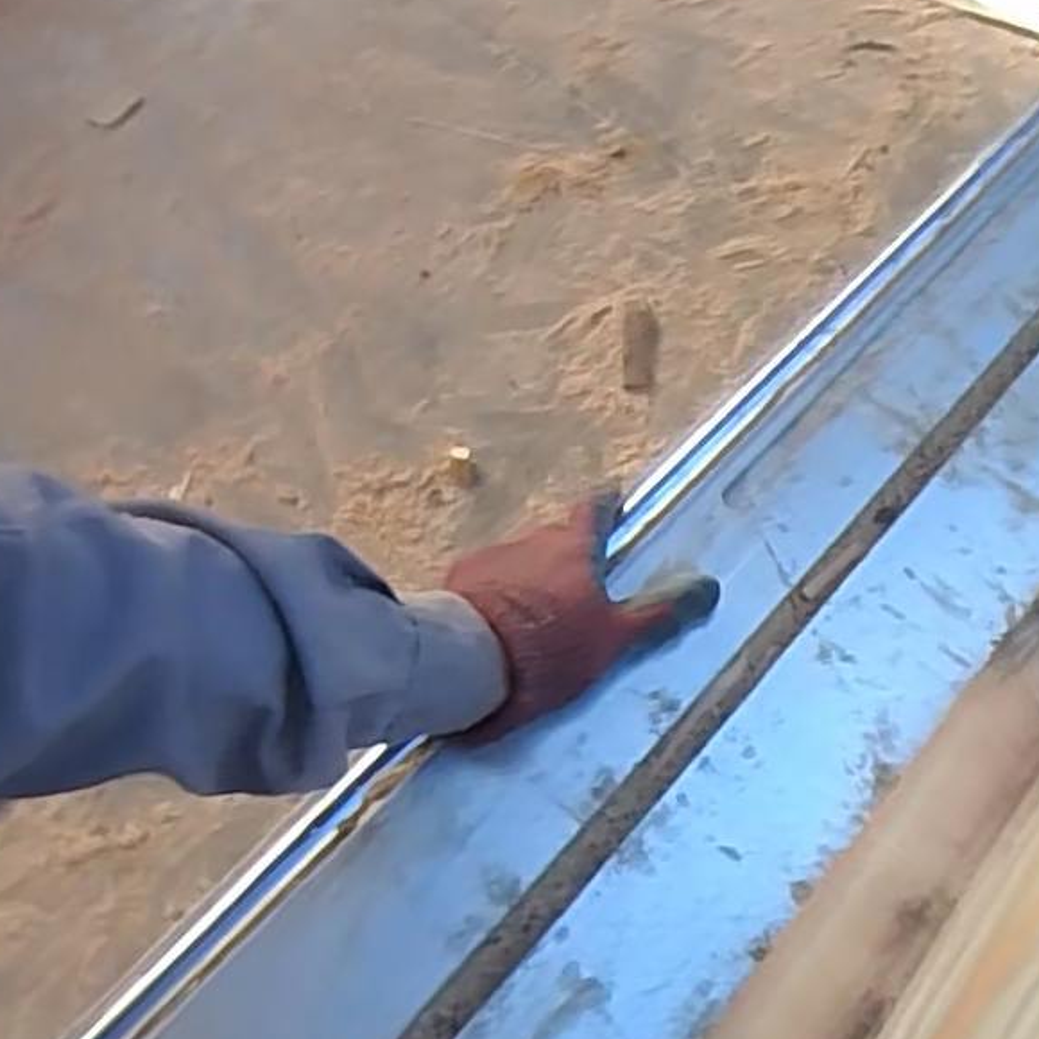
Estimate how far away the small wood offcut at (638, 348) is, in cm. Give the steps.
Opposite edges: (641, 301), (639, 396)
Actual size ≈ 14.8 cm
Apparent size = √((641 − 639)² + (396 − 301)²) = 95 px
Focal length ≈ 1120 px
Depth = focal length × actual size ÷ apparent size = 1120 × 14.8 ÷ 95 = 174.5 cm
